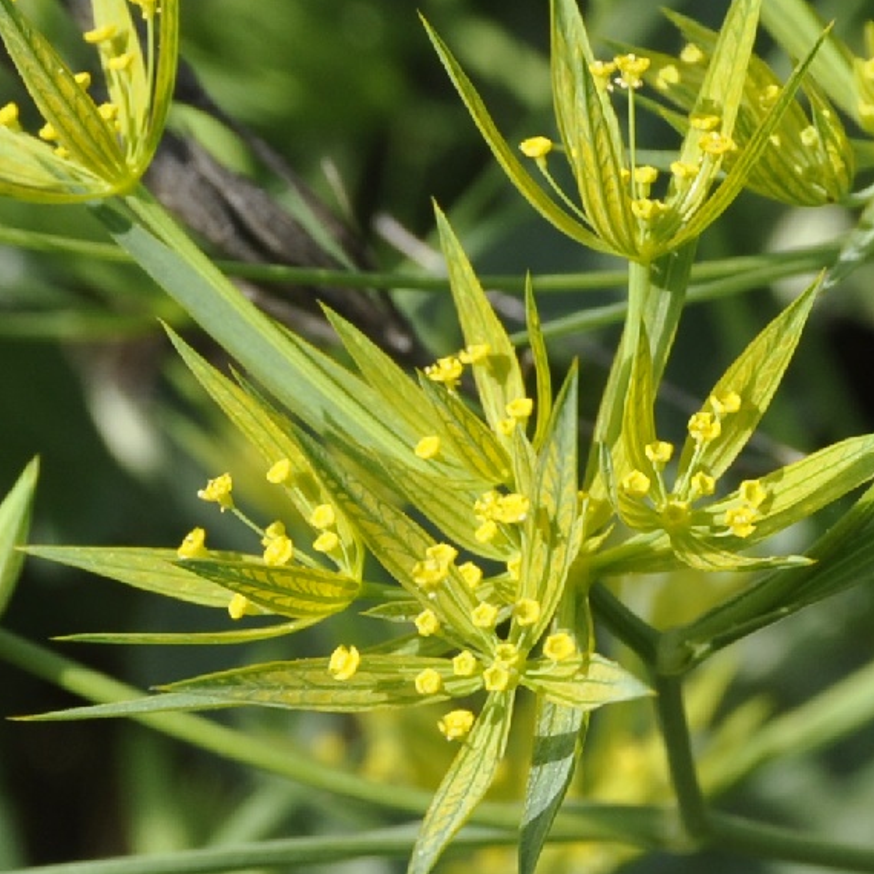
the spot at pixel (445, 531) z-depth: 12 cm
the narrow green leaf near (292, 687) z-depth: 11 cm
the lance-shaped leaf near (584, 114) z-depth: 12 cm
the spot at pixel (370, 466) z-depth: 12 cm
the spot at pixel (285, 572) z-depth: 12 cm
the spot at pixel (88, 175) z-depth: 12 cm
